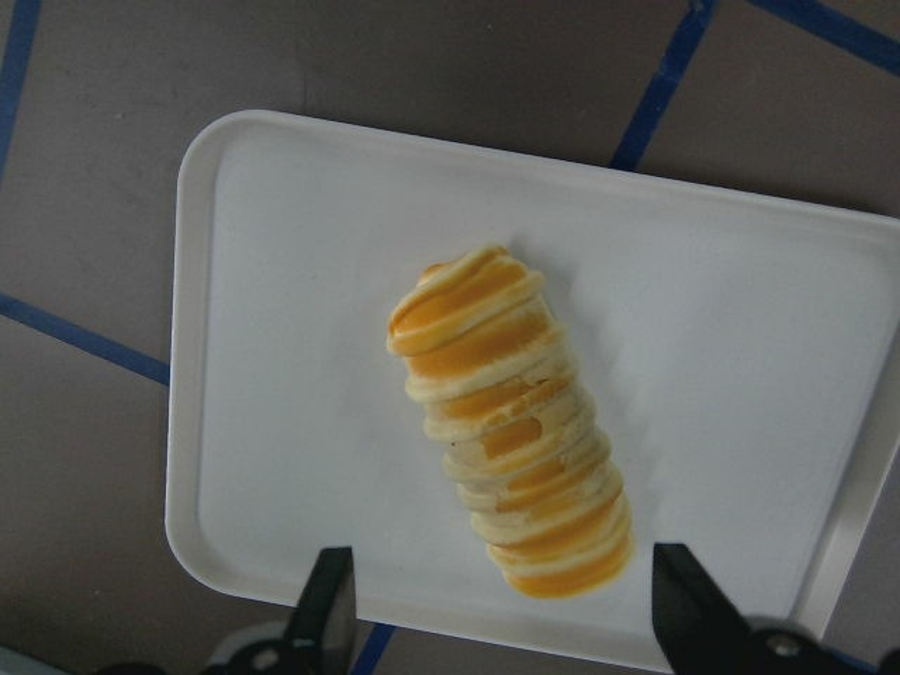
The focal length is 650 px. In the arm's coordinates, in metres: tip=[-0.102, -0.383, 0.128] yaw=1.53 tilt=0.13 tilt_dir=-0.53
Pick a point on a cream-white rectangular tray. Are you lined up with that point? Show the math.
Cream-white rectangular tray: at (729, 315)
Going straight down, the gripper lands at: (499, 438)
Offset right in the picture ≈ 0.094 m
Offset up in the picture ≈ 0.038 m
Picture right, in the arm's axes = (cos(yaw), sin(yaw)) = (cos(1.53), sin(1.53)) = (0.041, 0.999)
Picture up, in the arm's axes = (-sin(yaw), cos(yaw)) = (-0.999, 0.041)
Move = offset right × picture right + offset up × picture up = 0.094 × (0.041, 0.999) + 0.038 × (-0.999, 0.041) = (-0.034, 0.095) m
Goal = tip + move = (-0.102, -0.383) + (-0.034, 0.095) = (-0.136, -0.288) m
Length of the move = √((-0.034)² + 0.095²) = 0.101 m
Lined up (within 0.02 m)? 0.101 ≥ 0.02, so no
